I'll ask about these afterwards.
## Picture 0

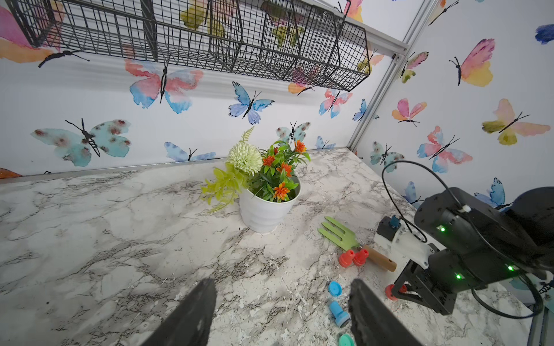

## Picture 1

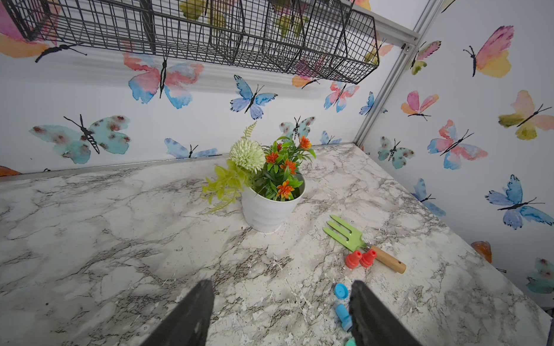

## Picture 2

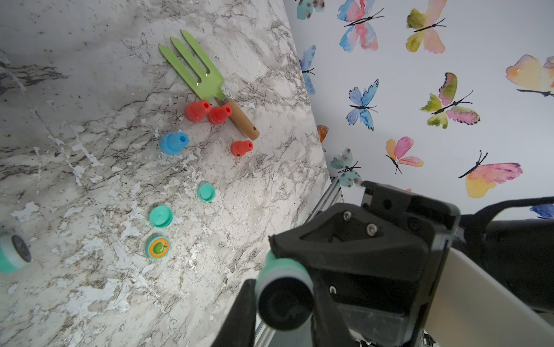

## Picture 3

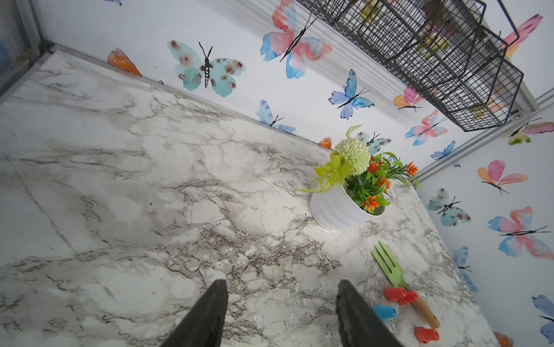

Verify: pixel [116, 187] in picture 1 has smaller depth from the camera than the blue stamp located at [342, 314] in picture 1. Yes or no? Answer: no
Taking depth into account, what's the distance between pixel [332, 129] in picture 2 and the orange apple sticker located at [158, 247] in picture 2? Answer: ~63.3 centimetres
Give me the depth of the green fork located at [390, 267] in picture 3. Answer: ~47.1 centimetres
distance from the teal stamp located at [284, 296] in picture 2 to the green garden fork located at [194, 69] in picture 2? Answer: ~33.7 centimetres
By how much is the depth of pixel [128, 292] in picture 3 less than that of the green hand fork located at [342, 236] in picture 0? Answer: 26.7 centimetres
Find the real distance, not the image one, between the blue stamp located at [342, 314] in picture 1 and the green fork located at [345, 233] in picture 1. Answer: ~17.5 centimetres
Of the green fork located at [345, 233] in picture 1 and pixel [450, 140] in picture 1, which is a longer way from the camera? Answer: pixel [450, 140] in picture 1
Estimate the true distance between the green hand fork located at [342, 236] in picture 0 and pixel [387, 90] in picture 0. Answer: ~61.6 centimetres
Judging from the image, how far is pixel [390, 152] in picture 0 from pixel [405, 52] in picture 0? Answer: ~34.2 centimetres
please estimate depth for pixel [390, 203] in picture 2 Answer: ~13.3 centimetres
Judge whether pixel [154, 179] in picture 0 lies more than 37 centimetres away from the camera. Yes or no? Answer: yes
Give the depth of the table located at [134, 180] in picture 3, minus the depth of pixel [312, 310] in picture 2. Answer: 21.9 centimetres
